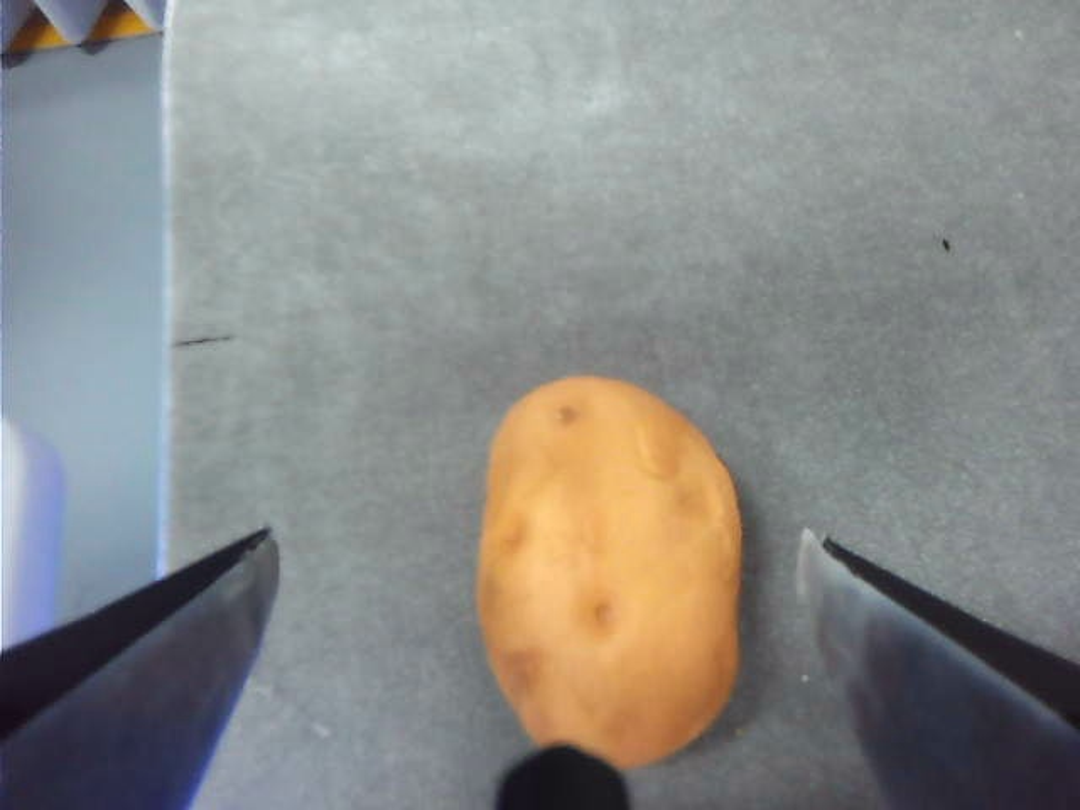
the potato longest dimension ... 8.2cm.
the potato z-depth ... 15.3cm.
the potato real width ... 5.7cm.
